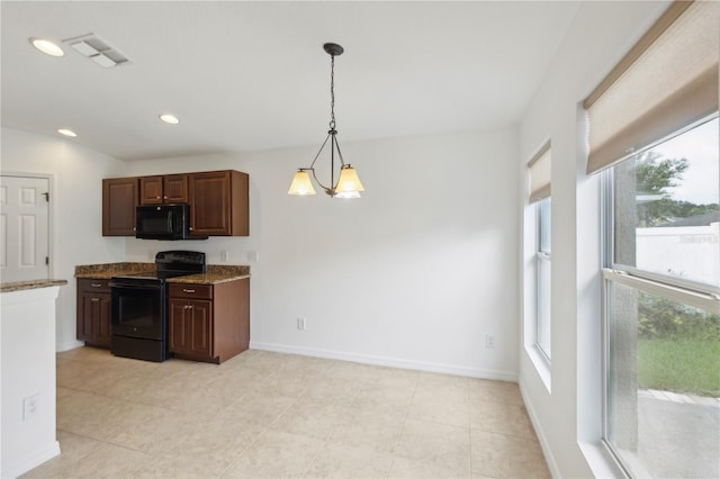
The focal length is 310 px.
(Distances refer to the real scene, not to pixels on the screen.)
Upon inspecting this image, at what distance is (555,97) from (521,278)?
1.65 meters

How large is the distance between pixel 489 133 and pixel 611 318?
2.23 meters

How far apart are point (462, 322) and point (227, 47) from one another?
309cm

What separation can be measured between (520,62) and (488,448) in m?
2.58

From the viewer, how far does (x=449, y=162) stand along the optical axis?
3213 millimetres

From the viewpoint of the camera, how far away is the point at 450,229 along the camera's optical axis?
3215 mm

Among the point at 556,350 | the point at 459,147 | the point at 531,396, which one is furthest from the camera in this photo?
the point at 459,147

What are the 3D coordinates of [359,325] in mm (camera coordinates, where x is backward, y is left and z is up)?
(-3518, 6, -983)

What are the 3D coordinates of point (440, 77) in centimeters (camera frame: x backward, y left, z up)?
(-224, -58, 118)

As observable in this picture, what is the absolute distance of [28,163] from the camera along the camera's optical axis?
12.1 ft

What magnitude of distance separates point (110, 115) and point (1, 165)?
5.51 feet

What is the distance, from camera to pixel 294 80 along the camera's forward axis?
2.36 meters

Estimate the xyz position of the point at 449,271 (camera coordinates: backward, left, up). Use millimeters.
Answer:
(-3221, -935, -335)

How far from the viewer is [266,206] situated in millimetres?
3891

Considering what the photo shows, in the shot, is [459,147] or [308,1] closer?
[308,1]

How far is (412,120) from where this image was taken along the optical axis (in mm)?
2963

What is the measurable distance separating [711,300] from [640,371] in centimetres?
53

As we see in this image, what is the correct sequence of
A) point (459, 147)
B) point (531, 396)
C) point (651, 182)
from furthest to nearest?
1. point (459, 147)
2. point (531, 396)
3. point (651, 182)

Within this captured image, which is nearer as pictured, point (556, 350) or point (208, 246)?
point (556, 350)

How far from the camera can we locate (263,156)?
12.7 ft

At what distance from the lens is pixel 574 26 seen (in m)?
1.58

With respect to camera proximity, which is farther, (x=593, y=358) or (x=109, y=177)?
(x=109, y=177)

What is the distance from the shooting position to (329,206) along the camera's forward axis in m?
3.64
